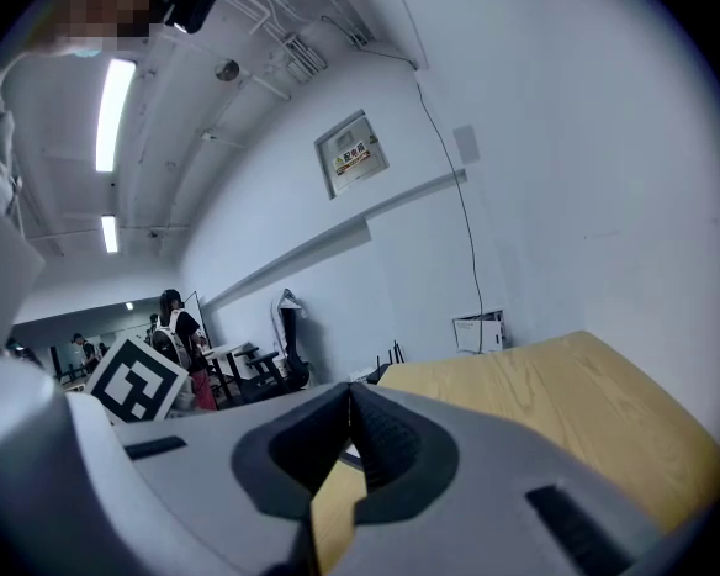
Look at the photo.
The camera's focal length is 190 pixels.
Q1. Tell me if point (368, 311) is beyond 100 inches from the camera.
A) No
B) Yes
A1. A)

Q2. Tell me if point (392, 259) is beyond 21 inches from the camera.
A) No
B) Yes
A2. B)

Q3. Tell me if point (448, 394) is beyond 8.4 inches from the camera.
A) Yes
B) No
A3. A)

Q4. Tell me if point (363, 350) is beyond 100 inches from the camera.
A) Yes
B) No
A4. B)

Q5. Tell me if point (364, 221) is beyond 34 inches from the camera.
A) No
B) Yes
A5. B)

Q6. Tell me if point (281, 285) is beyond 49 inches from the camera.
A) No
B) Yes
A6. B)

